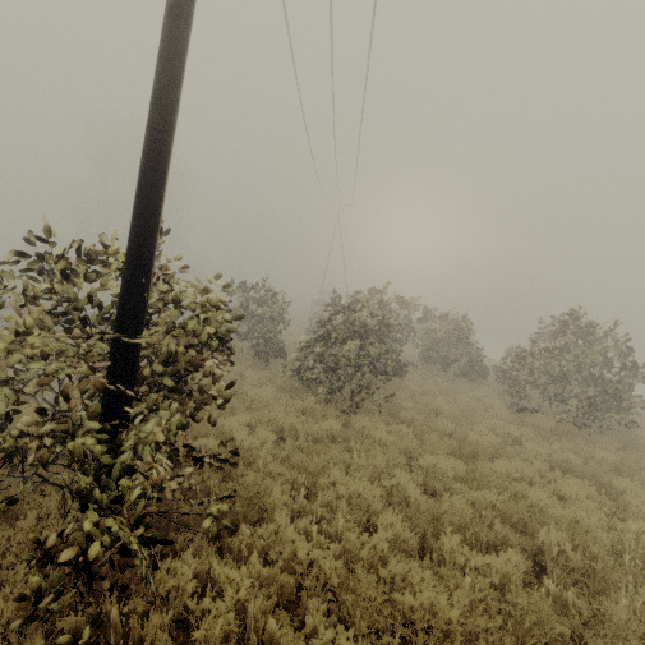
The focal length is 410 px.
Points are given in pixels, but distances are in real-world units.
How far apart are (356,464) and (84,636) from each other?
5153mm

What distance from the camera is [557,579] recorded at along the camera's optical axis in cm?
580

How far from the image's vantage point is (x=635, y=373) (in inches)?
487

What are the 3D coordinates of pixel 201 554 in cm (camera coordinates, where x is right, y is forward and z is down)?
(-144, 483, 272)

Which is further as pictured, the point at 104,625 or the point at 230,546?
the point at 230,546

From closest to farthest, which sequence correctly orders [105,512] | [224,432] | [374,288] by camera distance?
[105,512]
[224,432]
[374,288]

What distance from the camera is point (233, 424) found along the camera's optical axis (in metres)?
7.81

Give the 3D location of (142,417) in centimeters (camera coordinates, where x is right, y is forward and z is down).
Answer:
(-153, 338, 79)

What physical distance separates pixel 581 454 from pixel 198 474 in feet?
29.8

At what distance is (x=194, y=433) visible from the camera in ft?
24.6

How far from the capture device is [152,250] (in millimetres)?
3691

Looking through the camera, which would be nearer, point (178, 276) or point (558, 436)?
point (558, 436)

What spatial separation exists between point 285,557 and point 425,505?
7.88 feet

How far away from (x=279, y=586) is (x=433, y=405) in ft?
28.7

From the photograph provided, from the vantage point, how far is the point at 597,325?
1272 cm

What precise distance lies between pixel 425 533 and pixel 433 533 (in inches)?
4.4

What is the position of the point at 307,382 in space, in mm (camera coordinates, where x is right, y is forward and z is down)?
(-502, 12231, 1770)

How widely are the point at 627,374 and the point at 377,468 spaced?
932 cm

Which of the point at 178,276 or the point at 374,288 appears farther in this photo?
the point at 178,276

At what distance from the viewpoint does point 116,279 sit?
4.33 meters

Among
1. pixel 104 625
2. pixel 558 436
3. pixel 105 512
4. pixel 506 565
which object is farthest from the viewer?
pixel 558 436

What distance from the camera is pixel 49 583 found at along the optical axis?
137 inches
